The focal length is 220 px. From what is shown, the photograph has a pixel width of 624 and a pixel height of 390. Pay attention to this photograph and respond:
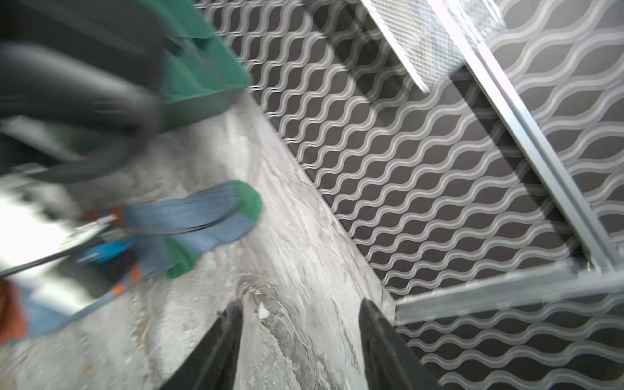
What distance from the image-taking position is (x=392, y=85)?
0.458 m

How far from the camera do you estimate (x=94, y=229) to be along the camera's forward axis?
147mm

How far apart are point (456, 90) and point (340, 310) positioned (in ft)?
1.489

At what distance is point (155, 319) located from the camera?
0.236 metres

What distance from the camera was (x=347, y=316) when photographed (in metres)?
0.435

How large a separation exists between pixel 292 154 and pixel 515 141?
1.456 ft

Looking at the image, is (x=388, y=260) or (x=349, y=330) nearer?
(x=349, y=330)

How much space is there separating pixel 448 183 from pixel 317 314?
37.4 centimetres

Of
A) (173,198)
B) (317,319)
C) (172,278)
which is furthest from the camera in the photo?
(317,319)

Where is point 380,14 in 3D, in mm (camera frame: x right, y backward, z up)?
(113, -310, 234)

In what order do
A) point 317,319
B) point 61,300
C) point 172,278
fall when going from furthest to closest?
point 317,319 → point 172,278 → point 61,300

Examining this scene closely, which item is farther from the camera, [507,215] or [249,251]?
[507,215]

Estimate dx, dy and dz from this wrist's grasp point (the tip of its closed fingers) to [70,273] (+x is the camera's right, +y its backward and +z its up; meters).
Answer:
(-0.132, -0.032, 0.005)

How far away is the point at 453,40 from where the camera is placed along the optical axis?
0.949ft

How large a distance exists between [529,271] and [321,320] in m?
0.458

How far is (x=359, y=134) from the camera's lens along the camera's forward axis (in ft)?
1.704

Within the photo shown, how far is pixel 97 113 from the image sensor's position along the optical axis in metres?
0.106

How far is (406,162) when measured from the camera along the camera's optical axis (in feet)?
1.629

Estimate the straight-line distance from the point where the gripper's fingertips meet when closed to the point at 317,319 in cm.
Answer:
33.0

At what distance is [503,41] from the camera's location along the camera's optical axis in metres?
0.364

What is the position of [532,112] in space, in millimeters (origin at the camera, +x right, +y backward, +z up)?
(400, -376, 125)

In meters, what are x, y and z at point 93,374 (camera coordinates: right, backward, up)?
(-0.182, -0.191, -0.152)

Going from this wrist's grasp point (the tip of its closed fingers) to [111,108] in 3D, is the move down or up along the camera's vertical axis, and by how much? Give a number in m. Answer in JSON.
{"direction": "up", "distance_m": 0.088}

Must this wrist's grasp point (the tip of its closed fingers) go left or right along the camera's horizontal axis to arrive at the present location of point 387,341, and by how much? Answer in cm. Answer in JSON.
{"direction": "right", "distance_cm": 2.9}

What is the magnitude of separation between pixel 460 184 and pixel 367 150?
0.207 metres

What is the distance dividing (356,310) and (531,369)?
0.287m
